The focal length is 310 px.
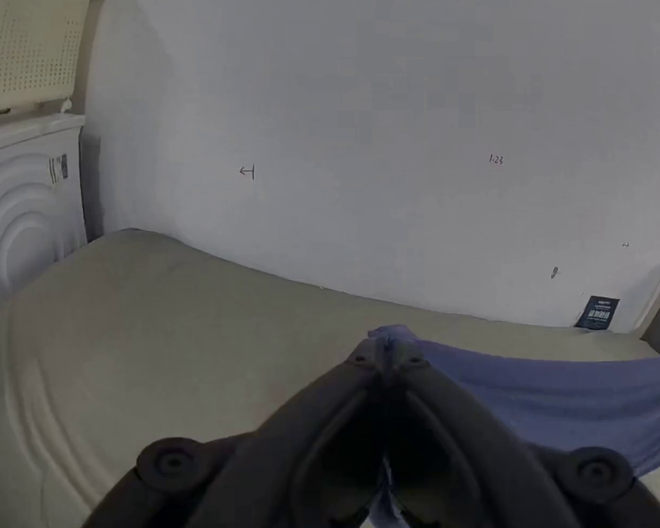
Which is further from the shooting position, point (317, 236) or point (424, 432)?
point (317, 236)

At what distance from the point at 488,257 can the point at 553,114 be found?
17.68 inches

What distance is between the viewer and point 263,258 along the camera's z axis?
913mm

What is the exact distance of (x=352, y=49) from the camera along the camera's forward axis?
60.7 centimetres

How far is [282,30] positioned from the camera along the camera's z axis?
0.609 metres

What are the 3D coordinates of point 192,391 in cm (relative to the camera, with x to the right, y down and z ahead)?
(-24.9, 23.0, 49.1)

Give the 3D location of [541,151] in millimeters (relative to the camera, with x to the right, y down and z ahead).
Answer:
(556, -289, 632)

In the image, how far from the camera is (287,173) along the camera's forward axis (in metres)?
0.783

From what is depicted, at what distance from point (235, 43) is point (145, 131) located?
15.74 inches

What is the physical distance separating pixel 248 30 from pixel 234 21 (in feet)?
0.180

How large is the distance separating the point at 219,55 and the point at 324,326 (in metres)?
0.754

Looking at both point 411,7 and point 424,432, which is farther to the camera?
point 411,7

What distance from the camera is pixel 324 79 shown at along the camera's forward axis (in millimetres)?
655

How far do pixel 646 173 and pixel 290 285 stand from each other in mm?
1190

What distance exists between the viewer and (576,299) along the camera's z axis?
820mm

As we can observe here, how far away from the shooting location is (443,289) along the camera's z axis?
866 millimetres

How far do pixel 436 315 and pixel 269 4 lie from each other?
97.1 cm

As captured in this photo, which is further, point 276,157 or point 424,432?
point 276,157

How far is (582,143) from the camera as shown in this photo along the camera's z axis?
23.32 inches

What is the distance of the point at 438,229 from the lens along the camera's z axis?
0.784 meters

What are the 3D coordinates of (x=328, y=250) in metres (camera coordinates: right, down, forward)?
(-0.005, -0.037, 0.865)
